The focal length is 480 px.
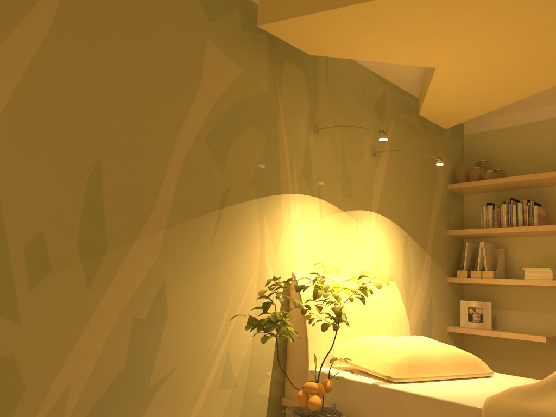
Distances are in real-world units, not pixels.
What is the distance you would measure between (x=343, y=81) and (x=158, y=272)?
186 cm

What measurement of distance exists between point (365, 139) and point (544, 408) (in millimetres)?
2078

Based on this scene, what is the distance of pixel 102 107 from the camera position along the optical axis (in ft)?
6.86

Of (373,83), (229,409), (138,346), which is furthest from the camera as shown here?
(373,83)

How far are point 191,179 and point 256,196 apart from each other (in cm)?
42

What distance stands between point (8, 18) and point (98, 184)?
0.72 m

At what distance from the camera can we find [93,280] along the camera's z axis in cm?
200

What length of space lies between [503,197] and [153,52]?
10.4 feet

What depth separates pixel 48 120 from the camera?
6.33 ft

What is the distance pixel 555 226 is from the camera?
3497mm

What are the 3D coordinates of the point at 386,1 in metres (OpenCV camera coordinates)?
(0.51, -0.98, 2.27)

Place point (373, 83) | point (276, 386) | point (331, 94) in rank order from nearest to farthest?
point (276, 386) < point (331, 94) < point (373, 83)

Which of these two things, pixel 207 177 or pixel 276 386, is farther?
pixel 276 386

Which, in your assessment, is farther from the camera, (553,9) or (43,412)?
(553,9)

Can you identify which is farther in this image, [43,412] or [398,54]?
[398,54]

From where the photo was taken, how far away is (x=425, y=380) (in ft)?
7.70

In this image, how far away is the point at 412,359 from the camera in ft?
7.80

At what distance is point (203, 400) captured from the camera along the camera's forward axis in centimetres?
232

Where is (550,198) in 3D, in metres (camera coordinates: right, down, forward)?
(2.17, -0.08, 3.83)

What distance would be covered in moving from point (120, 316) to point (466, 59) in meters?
2.31

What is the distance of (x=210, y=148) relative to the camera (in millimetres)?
2469

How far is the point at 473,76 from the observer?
2.96m

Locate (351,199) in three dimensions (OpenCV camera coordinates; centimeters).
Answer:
(49, -6, 323)
